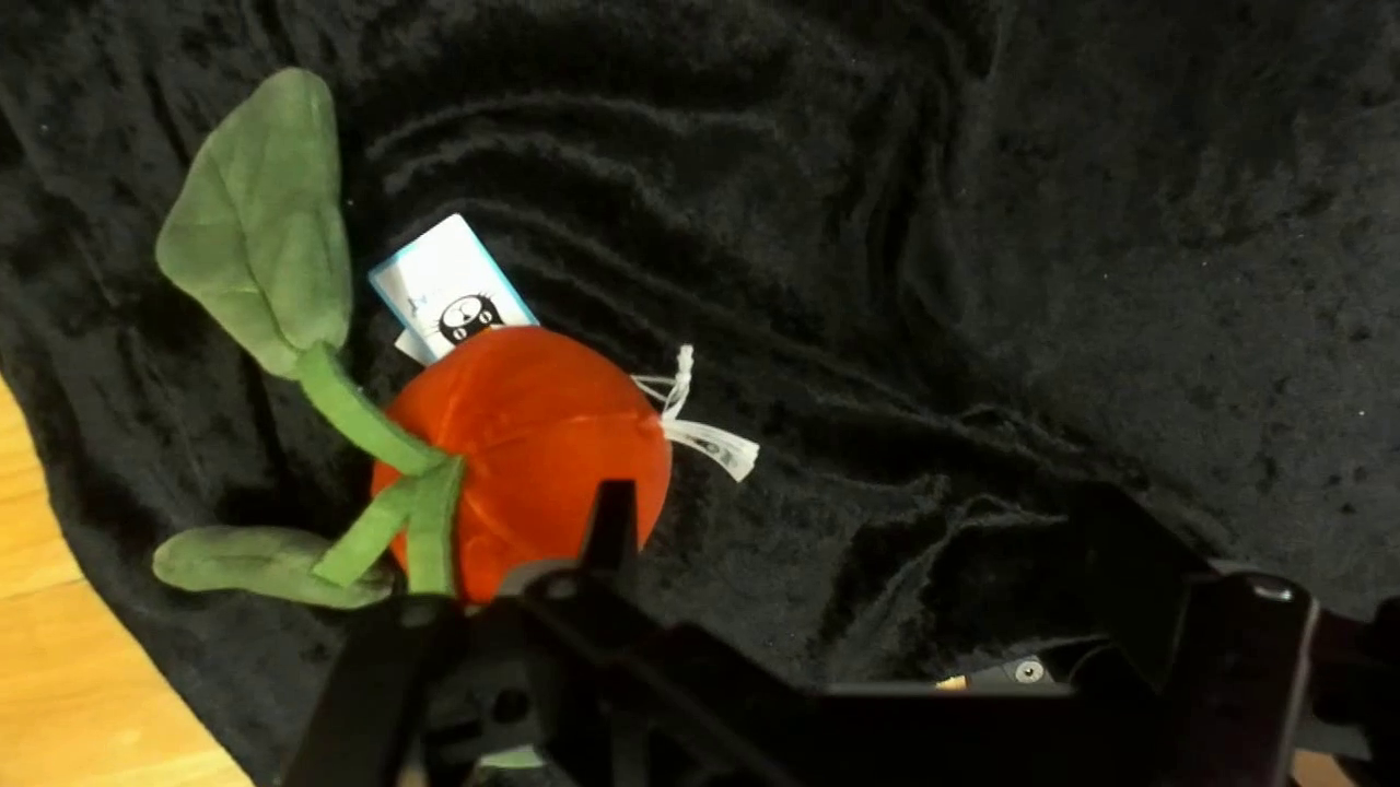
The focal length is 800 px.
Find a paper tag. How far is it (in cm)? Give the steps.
Location: (444, 288)
Endpoints: (408, 330), (497, 266)
Size in the image = √((497 − 408)² + (330 − 266)²) = 110 px
Real size ≈ 3.3 cm
Distance from the camera = focal length × real size / size in the image = 800 × 3.3 / 110 = 24.0 cm
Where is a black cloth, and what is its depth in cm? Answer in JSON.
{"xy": [999, 225], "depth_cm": 23.4}
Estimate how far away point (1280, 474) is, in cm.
26.5
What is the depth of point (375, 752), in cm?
8.3
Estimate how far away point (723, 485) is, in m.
0.261
